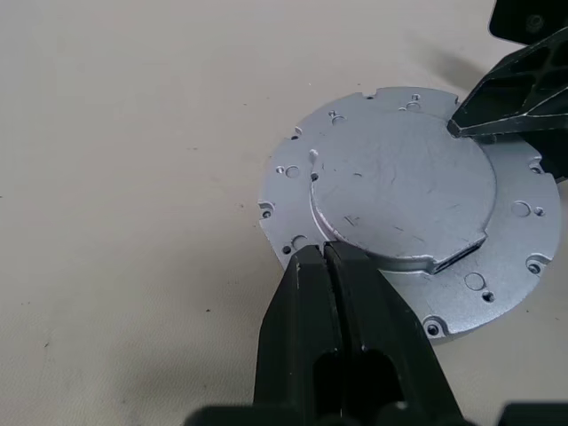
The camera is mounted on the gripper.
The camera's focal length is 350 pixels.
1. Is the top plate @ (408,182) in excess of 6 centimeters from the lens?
yep
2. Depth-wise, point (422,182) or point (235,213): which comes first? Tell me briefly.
Looking at point (422,182) and point (235,213), what sits nearer the lens is point (422,182).
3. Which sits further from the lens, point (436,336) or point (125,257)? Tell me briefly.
From the camera's viewpoint, the farther of point (125,257) and point (436,336) is point (125,257).
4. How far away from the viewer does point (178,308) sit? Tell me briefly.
Relative to the camera, point (178,308) sits at a depth of 12 centimeters.
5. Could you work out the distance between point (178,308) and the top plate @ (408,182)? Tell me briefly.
The direct distance between point (178,308) and the top plate @ (408,182) works out to 9 centimeters.
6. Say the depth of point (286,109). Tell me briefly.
In camera coordinates, point (286,109) has a depth of 18 centimeters.
